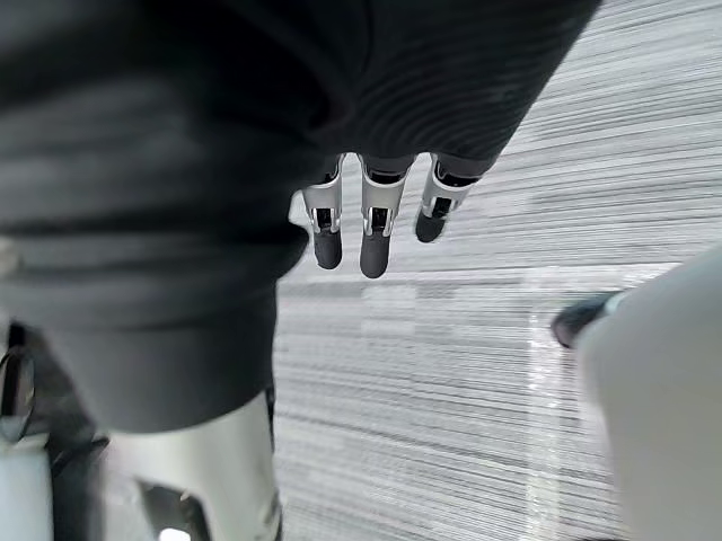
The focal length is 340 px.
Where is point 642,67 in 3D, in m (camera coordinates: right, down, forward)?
(0.399, -0.299, 0.458)

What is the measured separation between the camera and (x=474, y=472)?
517 mm

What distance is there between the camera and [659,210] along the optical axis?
1.441ft

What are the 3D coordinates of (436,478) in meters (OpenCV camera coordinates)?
(0.133, 0.310, 0.541)

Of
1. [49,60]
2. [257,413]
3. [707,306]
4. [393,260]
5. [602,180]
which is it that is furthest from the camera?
[393,260]

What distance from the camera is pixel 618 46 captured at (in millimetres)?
474

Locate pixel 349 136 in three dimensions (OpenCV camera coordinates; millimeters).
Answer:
(-1, -30, 69)

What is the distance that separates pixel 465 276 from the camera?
1.797 ft

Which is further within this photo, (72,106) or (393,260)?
(393,260)

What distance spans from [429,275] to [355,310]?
15.3cm

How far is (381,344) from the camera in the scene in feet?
1.988

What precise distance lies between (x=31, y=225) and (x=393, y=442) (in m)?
0.616

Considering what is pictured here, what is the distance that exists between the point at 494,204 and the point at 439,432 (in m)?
0.374

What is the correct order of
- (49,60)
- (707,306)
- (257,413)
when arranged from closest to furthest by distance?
(49,60), (257,413), (707,306)

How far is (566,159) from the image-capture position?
1.618ft

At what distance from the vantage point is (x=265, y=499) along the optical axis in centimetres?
6.1

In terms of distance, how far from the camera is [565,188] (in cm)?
49.1

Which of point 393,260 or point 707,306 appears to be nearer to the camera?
point 707,306

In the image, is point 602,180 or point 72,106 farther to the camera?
point 602,180

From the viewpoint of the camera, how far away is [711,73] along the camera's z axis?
42.1cm

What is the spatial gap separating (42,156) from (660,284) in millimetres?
271

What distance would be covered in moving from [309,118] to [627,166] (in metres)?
0.575

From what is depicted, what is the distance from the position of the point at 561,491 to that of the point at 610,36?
25.52 inches
